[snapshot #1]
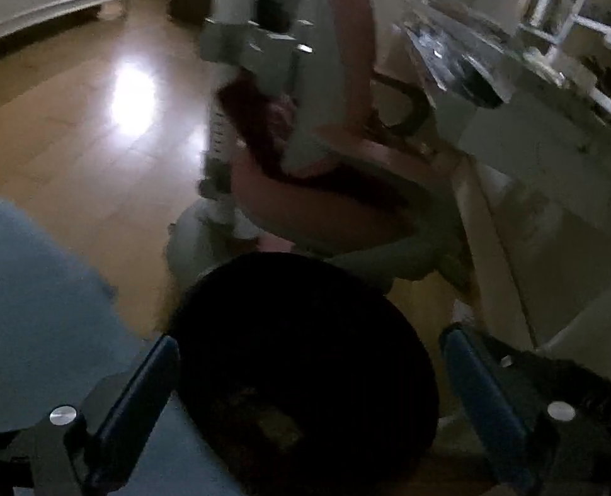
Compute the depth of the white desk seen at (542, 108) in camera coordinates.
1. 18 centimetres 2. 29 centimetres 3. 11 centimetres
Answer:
2
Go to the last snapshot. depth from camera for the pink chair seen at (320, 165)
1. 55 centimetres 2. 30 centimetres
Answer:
1
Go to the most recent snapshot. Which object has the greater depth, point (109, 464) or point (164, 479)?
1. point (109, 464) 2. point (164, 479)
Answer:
2
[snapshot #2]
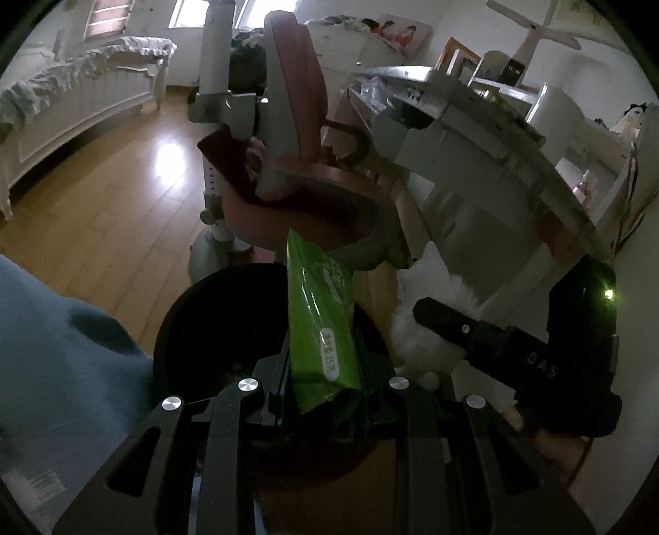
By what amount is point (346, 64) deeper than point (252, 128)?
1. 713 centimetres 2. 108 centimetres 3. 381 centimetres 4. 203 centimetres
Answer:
2
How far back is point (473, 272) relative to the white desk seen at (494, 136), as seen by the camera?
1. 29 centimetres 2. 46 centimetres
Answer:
2
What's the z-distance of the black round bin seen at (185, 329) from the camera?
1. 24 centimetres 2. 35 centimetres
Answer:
1
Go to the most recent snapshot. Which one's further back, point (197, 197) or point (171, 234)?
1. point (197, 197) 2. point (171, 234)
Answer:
1
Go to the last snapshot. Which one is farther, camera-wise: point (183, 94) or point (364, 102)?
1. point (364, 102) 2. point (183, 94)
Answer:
2
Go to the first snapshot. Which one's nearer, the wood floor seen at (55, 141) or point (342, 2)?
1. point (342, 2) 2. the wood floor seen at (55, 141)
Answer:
1
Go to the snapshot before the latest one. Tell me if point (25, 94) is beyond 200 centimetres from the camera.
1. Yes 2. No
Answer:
2
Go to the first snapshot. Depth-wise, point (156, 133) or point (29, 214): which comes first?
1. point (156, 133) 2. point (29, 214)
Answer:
2
